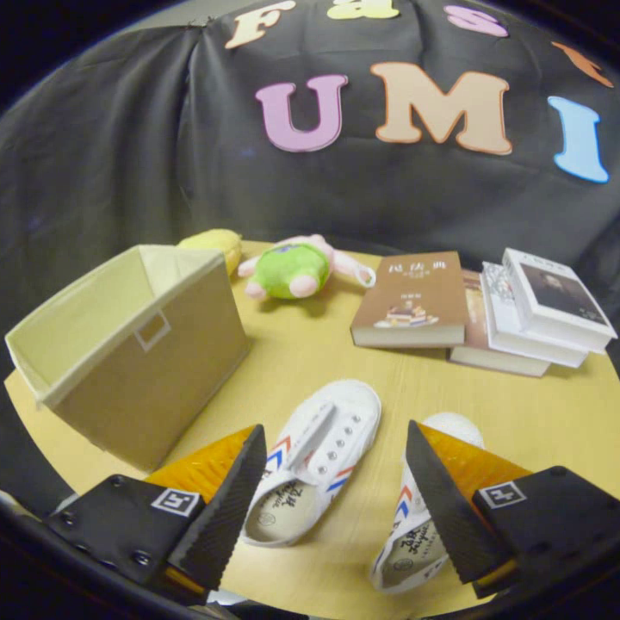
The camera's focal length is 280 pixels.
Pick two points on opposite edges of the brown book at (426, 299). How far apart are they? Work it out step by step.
Physical size ≈ 16.6 cm
Edge pixels: (362, 299), (464, 299)
Size in the image = 464 - 362 = 102 px
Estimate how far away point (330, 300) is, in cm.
52.7
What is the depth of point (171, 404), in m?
0.269
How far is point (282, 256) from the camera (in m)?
0.465
